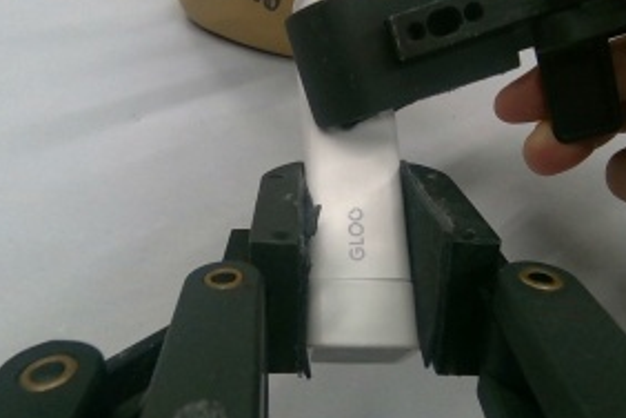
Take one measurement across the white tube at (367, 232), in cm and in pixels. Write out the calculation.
Physical span ≈ 1.6 cm
Endpoints: (317, 234), (406, 231)
Span in pixels = √((406 - 317)² + (234 - 231)²) = 89 px
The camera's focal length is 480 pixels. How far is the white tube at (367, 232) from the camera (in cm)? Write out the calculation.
Distance = focal length × physical span / span in pixels = 480 × 1.6 / 89 = 8.6 cm
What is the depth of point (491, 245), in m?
0.07
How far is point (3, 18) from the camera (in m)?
0.21
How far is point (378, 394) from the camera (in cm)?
13.4
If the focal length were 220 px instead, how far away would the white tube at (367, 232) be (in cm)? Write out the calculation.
Distance = focal length × physical span / span in pixels = 220 × 1.6 / 89 = 4.0 cm
